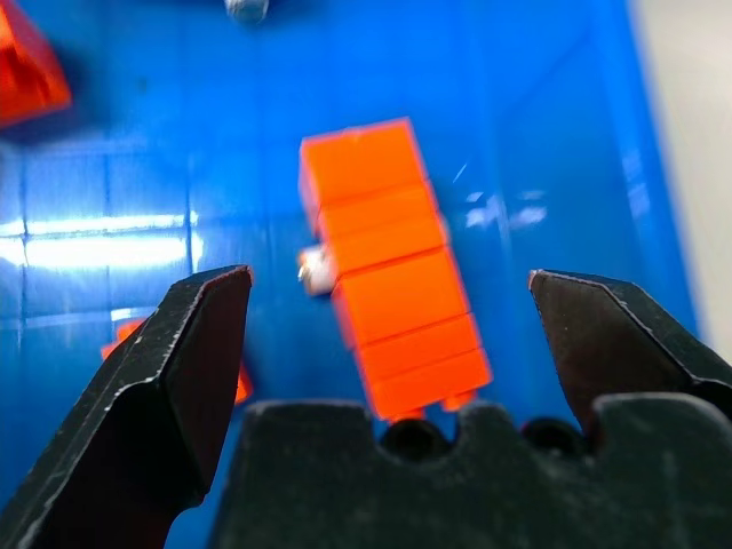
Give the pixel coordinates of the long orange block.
(389, 269)
